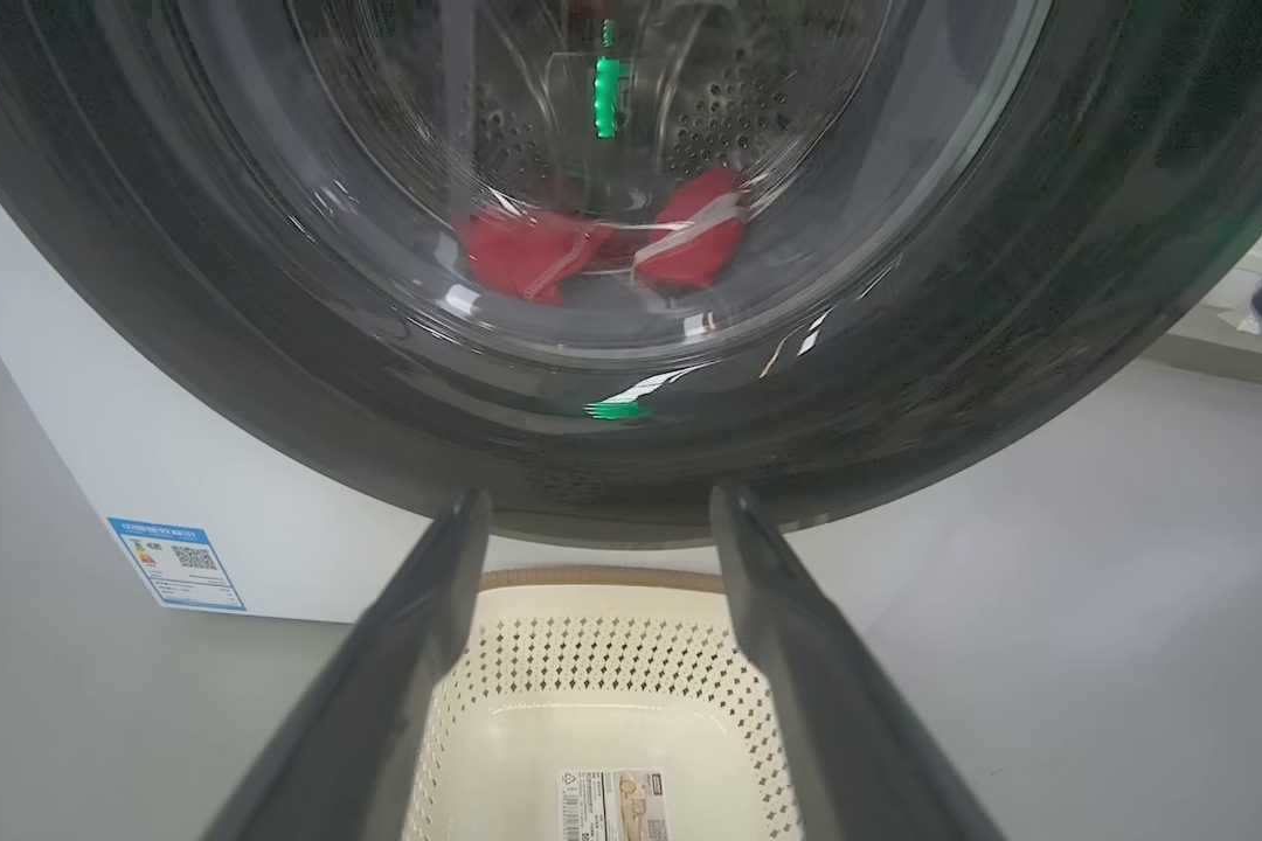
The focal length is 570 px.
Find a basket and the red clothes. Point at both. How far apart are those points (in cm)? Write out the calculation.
Basket: at (601, 578), depth ~ 40.3 cm
Red clothes: at (532, 250), depth ~ 31.2 cm
Gap across the image ~ 21.1 cm
Depth gap = 40.3 - 31.2 = 9.1 cm
Total distance = sqrt(gap across the image**2 + depth gap**2) = sqrt(21.1**2 + 9.1**2) = 23.0 cm
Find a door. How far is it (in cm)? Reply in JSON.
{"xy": [202, 293], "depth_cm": 23.7}
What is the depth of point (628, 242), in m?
0.319
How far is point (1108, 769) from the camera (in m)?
0.487
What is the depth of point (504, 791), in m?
0.410
